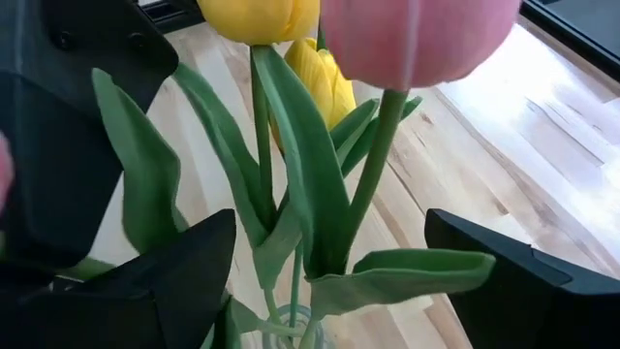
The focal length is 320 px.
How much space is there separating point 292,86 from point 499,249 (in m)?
0.072

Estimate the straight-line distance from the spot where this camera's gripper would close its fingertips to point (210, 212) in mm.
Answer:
291

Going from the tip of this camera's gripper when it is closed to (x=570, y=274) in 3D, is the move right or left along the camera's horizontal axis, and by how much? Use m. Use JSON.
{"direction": "right", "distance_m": 0.042}

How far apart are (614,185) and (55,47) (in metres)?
0.503

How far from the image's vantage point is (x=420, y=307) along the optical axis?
303mm

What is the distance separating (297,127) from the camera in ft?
0.328

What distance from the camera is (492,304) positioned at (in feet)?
0.245

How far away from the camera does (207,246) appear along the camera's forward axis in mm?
82

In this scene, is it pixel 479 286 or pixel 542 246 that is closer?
pixel 479 286

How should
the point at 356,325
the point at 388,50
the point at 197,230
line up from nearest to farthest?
the point at 388,50
the point at 197,230
the point at 356,325

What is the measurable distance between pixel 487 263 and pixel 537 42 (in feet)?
1.880

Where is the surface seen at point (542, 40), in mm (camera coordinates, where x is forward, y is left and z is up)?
(493, -373, 207)

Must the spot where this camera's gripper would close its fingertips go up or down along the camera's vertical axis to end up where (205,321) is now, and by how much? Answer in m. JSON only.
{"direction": "down", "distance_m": 0.021}

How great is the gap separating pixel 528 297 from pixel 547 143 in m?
0.422

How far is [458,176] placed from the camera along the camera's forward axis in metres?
0.376

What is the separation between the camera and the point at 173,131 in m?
0.438

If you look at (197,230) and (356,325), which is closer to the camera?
(197,230)

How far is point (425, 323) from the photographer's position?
0.296 metres

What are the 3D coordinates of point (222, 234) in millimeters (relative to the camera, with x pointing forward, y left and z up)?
(91, 25, -18)

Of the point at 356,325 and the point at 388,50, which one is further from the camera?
the point at 356,325

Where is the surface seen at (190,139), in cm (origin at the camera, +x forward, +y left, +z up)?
(42.9, 16.0, 4.3)

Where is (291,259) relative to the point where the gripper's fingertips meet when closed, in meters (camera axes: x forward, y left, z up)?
(0.226, 0.028, -0.076)

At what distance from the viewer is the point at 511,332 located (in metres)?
0.069

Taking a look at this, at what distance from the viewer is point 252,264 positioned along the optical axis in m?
0.337

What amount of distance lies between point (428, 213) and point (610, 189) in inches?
15.50

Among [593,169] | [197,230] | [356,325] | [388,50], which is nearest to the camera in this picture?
[388,50]
